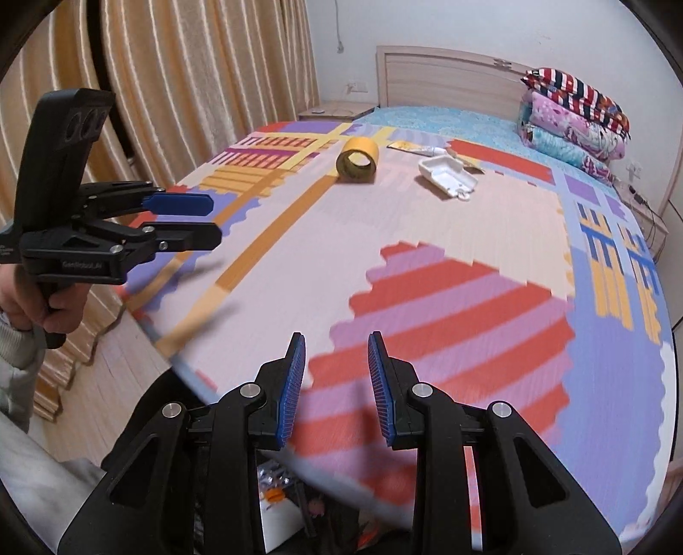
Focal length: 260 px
### Please report the distance between the lens and the point at [286, 65]. Report lengths in millimetres.
1165 mm.

### Please report the distance between the lens and the point at [139, 233]. Report lengths in millimetres.
120 mm.

### Please report the distance between the lens and the point at [413, 354]. Report lengths in millimetres.
138 mm.

### Please report the distance between the lens and the point at [412, 150]. Report lengths in millimetres.
289 mm.

### Please report the distance between the lens and the point at [451, 368]. Report lengths in millimetres.
129 mm.

### Please report the distance between the lens and the point at [391, 365]. Report lengths in millimetres.
91 mm.

